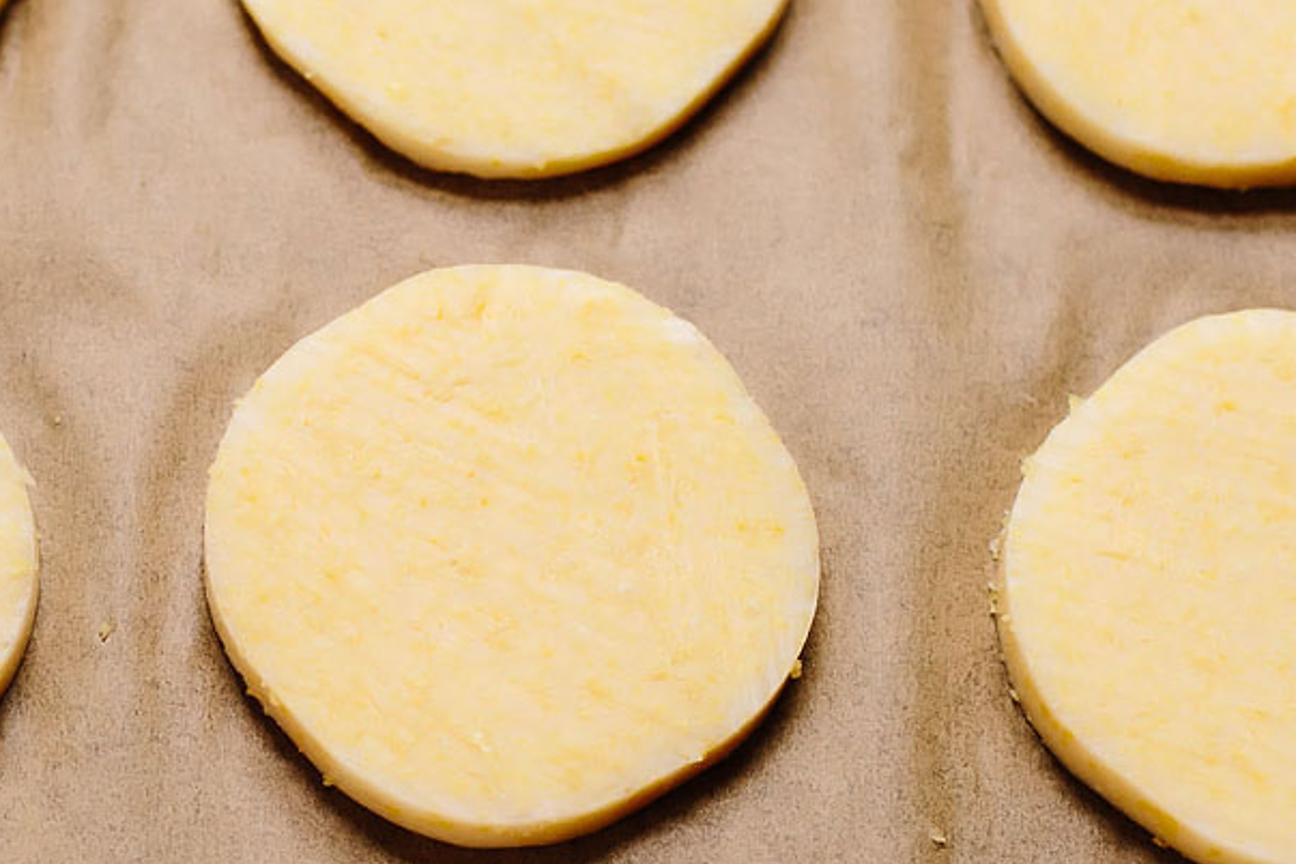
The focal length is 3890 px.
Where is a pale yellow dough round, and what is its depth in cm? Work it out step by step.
Location: (508, 553)
Opposite edges: (205, 506), (813, 605)
Size in pixels = √((813 − 205)² + (605 − 506)²) = 616 px
Actual size ≈ 6.1 cm
Distance from the camera = focal length × actual size ÷ size in pixels = 3890 × 6.1 ÷ 616 = 38.5 cm
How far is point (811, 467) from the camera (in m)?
0.395
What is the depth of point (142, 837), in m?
0.382
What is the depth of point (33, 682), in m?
0.388
